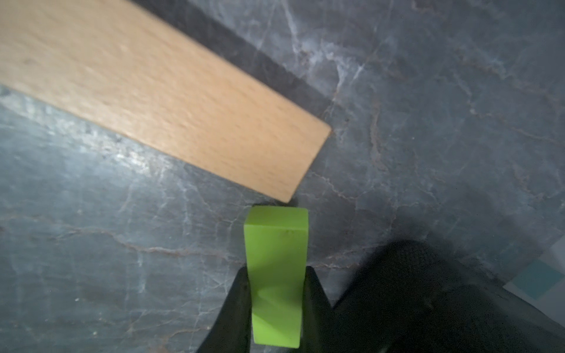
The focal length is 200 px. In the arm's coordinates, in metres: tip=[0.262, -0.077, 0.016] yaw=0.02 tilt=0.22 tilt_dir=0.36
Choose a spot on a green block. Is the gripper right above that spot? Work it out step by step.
Green block: at (275, 227)
Where the gripper would land: (279, 283)
Gap right in the image ≈ -0.003 m
Gap up in the image ≈ 0.036 m
Image right, in the arm's axes = (cos(yaw), sin(yaw)) = (cos(0.02), sin(0.02)) = (1.000, 0.020)
Image up, in the arm's axes = (-sin(yaw), cos(yaw)) = (-0.020, 1.000)
Move = gap right · image right + gap up · image up = -0.003 · (1.000, 0.020) + 0.036 · (-0.020, 1.000) = (-0.004, 0.036) m
Target = tip + move = (0.262, -0.077) + (-0.004, 0.036) = (0.258, -0.041) m
Distance to move = √((-0.004)² + 0.036²) = 0.036 m
Lined up (within 0.02 m)? 0.036 ≥ 0.02, so no
